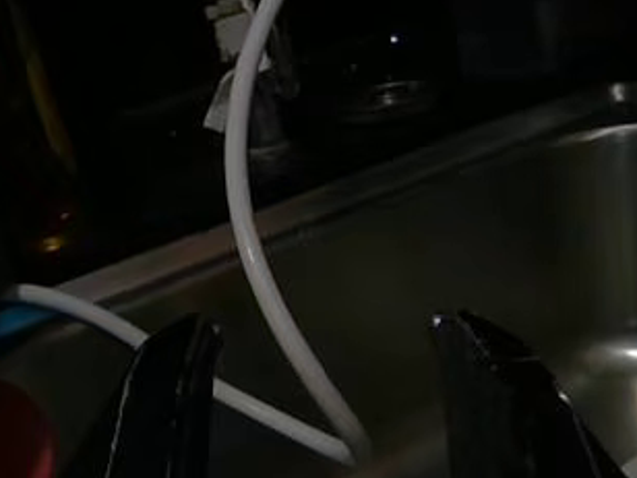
What is the depth value of the spot at (513, 73) (centimetres)? Digits only.
=> 62.8
Kindly provide the distance between the spot at (501, 385) and the spot at (615, 189). In centimetres, please. Digits only.
=> 54.1
Which sits further from the lens, the spot at (501, 385) or the spot at (615, 189)?
=> spot at (615, 189)
Quick check: how far is the spot at (139, 294) from the spot at (193, 294) (centimetres)? Digits only.
=> 3.2
does the spot at (596, 259) sit closer to the lens than the spot at (193, 294) does
(Y/N)
=> N
Is the separation between the spot at (139, 294) and the camera under 110 cm? (Y/N)
=> Y
How far into the scene is the spot at (280, 54), counting from the camera (centimetres)? Digits only.
=> 50.3
Taking depth into account, what's the distance between the spot at (280, 54) and the spot at (513, 73) (centimetres)? Digits only.
=> 20.9
